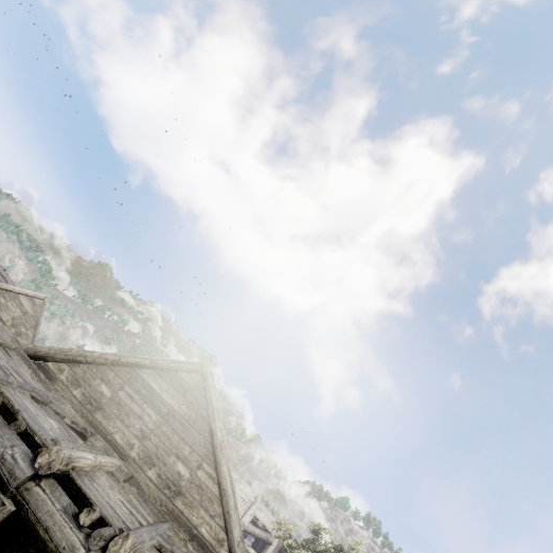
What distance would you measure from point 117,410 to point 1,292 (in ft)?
63.2

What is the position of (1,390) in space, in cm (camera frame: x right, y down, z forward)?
(-523, 218, 654)

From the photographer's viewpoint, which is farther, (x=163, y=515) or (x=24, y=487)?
(x=163, y=515)

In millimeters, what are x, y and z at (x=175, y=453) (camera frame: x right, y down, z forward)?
(-2455, 4326, 8240)

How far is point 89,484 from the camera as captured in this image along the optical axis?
6095 millimetres

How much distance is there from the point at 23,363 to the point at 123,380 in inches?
97.8

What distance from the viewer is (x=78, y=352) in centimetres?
960

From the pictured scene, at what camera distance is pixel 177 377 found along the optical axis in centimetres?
953

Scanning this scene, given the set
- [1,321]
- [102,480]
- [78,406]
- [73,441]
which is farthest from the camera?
[1,321]

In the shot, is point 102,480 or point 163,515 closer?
point 102,480

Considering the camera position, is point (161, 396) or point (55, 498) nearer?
point (55, 498)

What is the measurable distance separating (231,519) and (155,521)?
5.27ft

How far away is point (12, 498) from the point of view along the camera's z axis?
5.45 meters

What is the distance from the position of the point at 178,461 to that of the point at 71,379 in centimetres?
373

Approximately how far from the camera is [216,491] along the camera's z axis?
780 cm

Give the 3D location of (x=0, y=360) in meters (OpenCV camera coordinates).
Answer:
(-6.27, 1.93, 7.82)

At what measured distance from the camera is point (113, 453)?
309 inches

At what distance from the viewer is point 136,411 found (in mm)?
8817

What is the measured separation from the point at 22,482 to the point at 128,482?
2630mm

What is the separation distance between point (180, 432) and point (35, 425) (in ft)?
10.7

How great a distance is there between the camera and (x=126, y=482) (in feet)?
24.9

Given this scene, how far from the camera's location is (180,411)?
8916 mm

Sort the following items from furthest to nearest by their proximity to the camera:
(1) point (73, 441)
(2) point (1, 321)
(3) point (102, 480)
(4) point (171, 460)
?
(2) point (1, 321), (4) point (171, 460), (1) point (73, 441), (3) point (102, 480)
